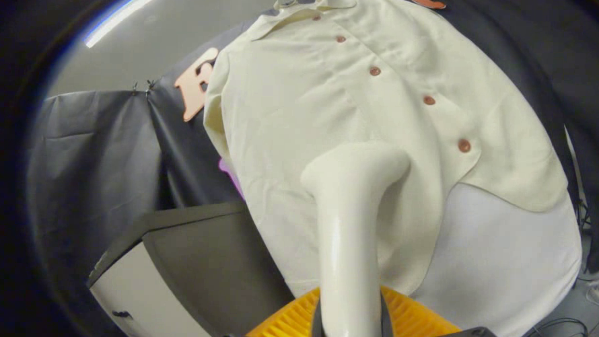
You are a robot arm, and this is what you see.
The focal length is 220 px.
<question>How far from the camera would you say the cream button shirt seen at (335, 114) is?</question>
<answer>roughly 0.248m</answer>
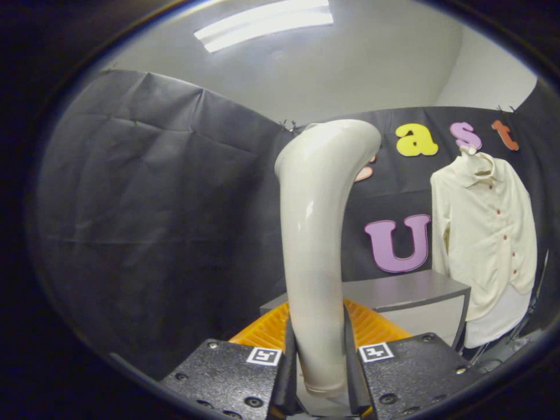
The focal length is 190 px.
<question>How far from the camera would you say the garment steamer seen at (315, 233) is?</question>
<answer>roughly 0.101m</answer>
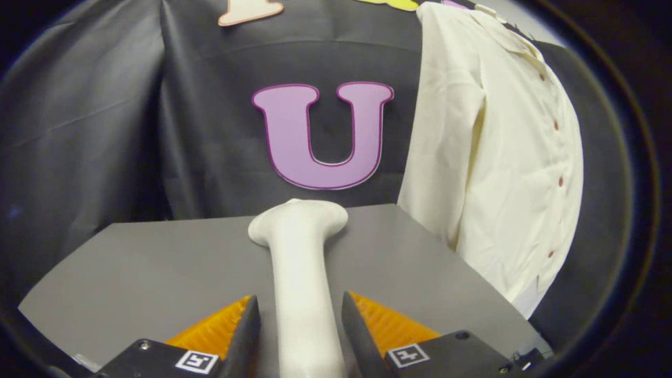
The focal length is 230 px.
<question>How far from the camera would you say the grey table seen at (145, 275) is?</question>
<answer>roughly 0.151m</answer>
